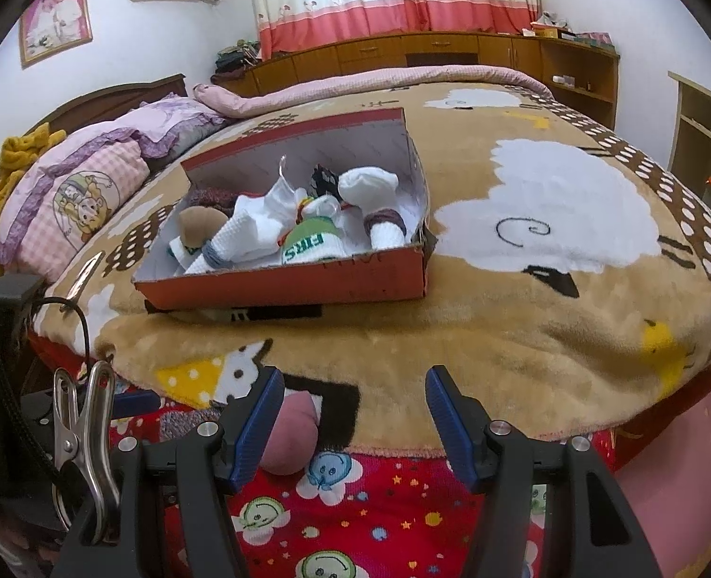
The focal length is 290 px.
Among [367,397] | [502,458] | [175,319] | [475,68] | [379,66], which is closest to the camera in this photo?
[502,458]

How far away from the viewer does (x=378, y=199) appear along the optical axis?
0.765 feet

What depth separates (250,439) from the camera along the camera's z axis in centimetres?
7.5

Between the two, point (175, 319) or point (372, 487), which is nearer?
point (372, 487)

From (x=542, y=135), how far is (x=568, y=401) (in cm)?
46.7

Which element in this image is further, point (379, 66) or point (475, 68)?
point (379, 66)

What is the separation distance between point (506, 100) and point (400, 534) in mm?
918

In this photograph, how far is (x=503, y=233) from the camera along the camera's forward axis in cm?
22.8

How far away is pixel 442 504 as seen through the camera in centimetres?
11.8

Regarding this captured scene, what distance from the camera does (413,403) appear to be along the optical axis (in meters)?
0.160

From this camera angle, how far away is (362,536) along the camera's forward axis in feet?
0.365

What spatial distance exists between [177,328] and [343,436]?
0.621 feet

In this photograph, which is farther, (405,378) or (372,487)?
(405,378)

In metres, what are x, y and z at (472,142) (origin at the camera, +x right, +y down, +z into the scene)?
(0.181, -0.227, 0.385)

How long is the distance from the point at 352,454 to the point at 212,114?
4.876 feet

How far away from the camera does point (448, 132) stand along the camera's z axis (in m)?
0.432

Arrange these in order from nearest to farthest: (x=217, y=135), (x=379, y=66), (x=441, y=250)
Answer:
(x=441, y=250), (x=217, y=135), (x=379, y=66)

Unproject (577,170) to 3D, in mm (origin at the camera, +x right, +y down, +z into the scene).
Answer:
(296, -162, 283)

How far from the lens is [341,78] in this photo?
1.181m

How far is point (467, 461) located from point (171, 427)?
0.170 metres

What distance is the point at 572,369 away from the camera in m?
0.149

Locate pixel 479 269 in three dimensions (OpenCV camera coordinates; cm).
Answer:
(9.4, -1.5, 20.8)

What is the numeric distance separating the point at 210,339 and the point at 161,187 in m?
0.752
